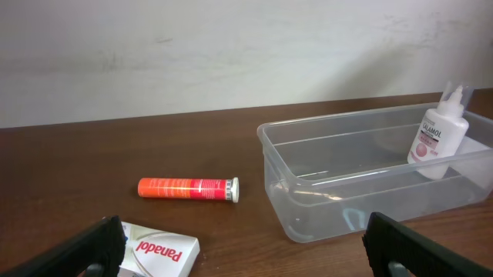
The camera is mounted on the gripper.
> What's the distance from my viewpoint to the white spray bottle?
around 35.5 cm
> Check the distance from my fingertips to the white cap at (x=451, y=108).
around 39.0 cm
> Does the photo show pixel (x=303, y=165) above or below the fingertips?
above
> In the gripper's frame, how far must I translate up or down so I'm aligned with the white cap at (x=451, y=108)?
4.1 cm down
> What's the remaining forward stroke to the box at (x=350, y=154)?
around 27.0 cm
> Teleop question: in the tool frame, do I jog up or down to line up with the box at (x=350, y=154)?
down
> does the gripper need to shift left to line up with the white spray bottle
no
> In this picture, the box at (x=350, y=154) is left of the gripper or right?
right
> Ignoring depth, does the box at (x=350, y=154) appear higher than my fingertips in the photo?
yes
